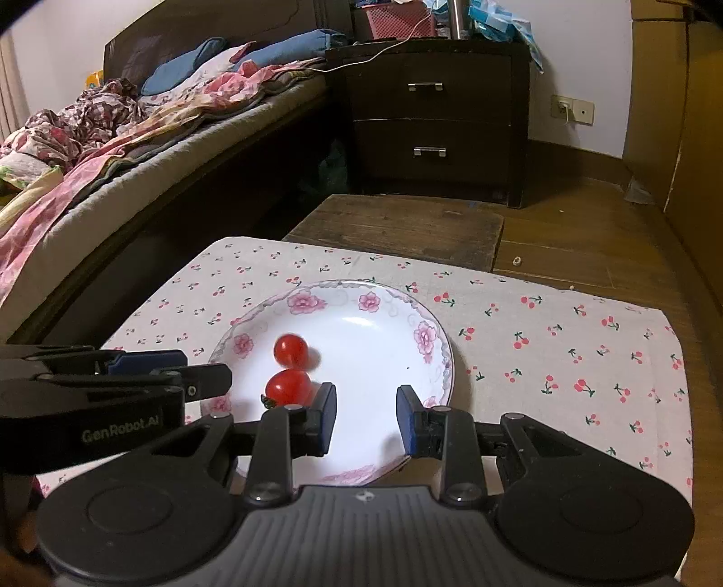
Measured in 3D, the distance from point (545, 160) to point (397, 187) is 25 inches.
Point (222, 164) is at a depth of 22 inches.
The z-distance from the camera to point (397, 187) is 40 inches.
Comparing how far point (545, 160) and point (185, 461) are from the camera, the nearer is point (185, 461).
The straight-line distance between point (242, 137) and point (244, 103) is 3 inches.
The camera is separated from point (244, 103) by 22 inches.
